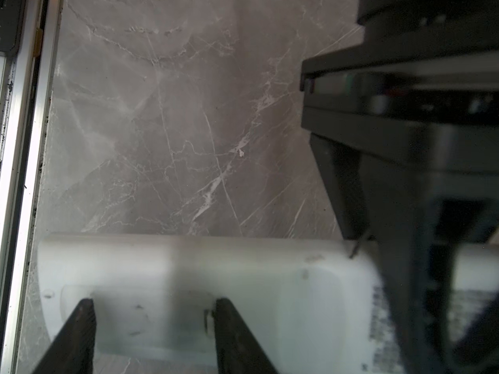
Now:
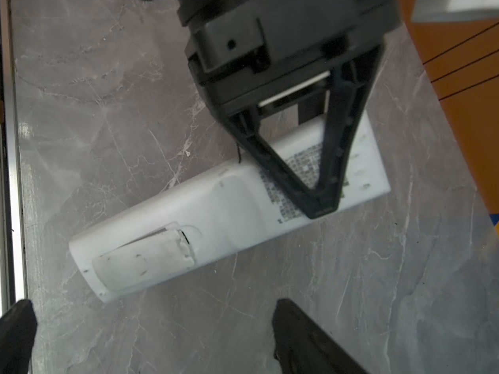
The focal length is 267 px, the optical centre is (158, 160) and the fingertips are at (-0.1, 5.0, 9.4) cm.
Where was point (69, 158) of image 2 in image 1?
[107, 121]
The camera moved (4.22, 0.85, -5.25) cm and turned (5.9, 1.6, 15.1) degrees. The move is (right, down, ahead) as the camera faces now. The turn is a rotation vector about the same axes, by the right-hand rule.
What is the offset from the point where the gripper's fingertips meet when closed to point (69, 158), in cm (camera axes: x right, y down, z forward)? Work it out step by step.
Match in image 1: (107, 121)
Lens distortion: small
Corrected for the turn = (107, 121) rotated by (-5.9, -1.6, -15.1) degrees = (95, 164)
Shift in x = 95 − 69 = 26 px
Pixels from centre = 95 − 158 = -63 px
Depth = (focal length × move right − pixels from centre × move ahead) / shift = (267 × 4.22 − (-63) × (-5.25)) / 26 = (1126.74 − 330.75) / 26 = 795.99 / 26 = 30.6 cm
Right of the camera = (x − centre x) × depth / focal length = (69 − 158) × 30.6 / 267 = -10.2 cm
Down from the camera = (y − centre y) × depth / focal length = (158 − 160) × 30.6 / 267 = -0.2 cm
From the fingertips = (right, down, depth) − fingertips = (-10.2, -0.2, 30.6) − (-0.1, 5.0, 9.4) = (-10.1, -5.2, 21.2) cm
Between the fingers? no
